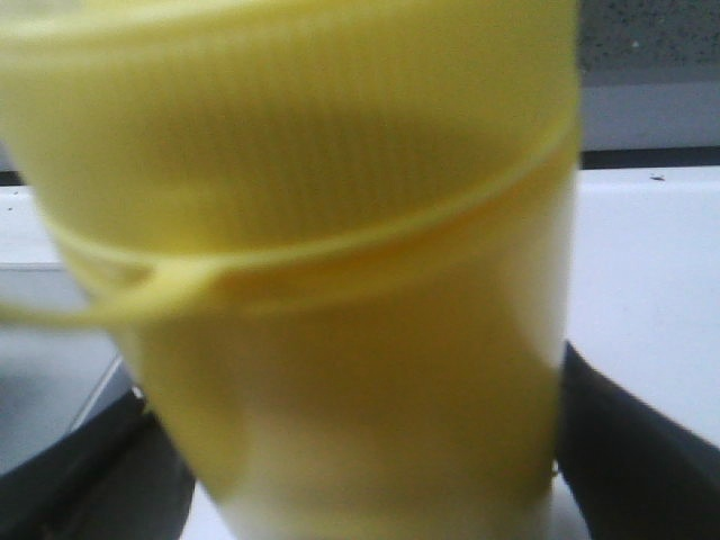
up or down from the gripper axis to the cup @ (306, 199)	up
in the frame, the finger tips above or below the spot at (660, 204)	below
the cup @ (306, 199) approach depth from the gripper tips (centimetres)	3.1
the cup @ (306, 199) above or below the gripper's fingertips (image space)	above
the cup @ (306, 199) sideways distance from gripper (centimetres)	left 1.5
